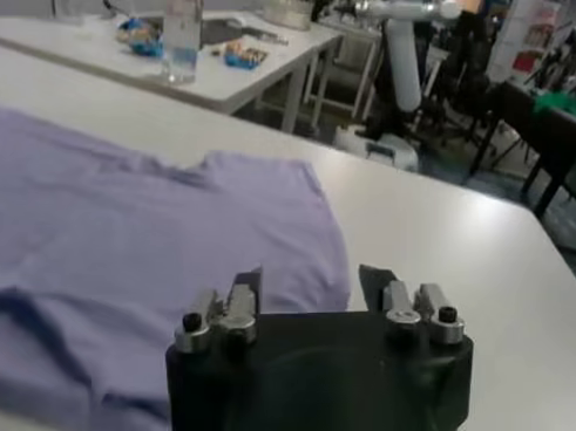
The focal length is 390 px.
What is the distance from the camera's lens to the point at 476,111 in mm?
3444

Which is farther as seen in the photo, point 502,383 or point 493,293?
point 493,293

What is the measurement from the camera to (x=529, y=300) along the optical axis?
16.13 inches

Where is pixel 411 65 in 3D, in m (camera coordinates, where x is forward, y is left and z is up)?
(2.100, -0.681, 0.832)

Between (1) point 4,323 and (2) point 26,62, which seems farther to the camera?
(2) point 26,62

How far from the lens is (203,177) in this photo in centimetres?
48.7

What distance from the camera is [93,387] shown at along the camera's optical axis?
0.239 m

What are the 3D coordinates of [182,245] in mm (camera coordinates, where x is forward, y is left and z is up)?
(379, 99, -28)

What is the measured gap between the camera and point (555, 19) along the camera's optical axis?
413.6cm

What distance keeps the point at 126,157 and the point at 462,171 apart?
10.247 feet

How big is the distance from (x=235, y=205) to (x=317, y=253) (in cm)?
11.4

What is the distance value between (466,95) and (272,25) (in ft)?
7.171

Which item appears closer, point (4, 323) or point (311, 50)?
point (4, 323)

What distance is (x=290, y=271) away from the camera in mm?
379

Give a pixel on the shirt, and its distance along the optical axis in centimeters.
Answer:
[94,210], 39.8 centimeters

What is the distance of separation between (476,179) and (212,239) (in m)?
3.104

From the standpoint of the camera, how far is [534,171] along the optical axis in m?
2.971

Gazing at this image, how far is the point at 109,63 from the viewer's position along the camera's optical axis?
831 millimetres
